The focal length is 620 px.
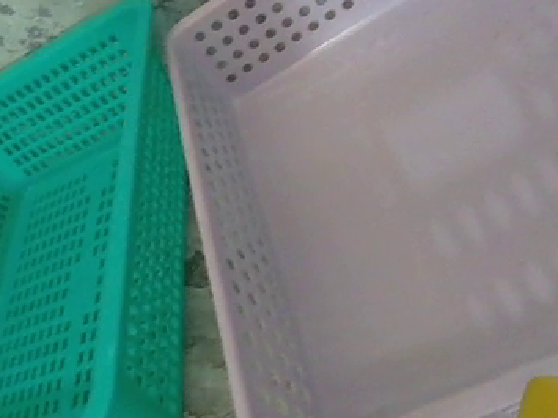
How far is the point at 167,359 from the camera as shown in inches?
13.39

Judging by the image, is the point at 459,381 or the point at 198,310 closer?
the point at 459,381

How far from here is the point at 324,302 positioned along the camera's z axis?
0.355 metres

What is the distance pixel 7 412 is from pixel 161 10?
0.334 m

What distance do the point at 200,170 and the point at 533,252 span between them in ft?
0.585

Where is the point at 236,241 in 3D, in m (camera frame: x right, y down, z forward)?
(-0.024, 0.018, 0.339)

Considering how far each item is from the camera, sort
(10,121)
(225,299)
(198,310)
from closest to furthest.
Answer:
(225,299), (198,310), (10,121)

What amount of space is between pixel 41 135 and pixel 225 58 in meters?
0.198

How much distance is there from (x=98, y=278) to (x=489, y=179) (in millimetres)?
283

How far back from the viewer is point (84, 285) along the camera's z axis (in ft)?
1.518

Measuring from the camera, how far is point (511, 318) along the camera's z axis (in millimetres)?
305

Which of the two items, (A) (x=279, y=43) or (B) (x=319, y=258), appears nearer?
(B) (x=319, y=258)

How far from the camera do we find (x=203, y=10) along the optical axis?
0.443 m

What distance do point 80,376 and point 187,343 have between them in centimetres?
8.6

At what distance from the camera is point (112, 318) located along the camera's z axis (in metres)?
0.281

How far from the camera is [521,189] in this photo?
0.337m

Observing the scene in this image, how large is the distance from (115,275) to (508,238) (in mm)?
199

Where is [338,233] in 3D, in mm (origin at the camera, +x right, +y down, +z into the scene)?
(35, 14, 377)

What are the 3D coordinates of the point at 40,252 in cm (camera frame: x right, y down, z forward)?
(-20.7, 3.8, 51.5)

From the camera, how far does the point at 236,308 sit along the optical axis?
292mm

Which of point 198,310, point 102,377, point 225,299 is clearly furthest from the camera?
point 198,310

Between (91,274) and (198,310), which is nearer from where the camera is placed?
(198,310)

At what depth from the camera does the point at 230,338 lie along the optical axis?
10.73 inches
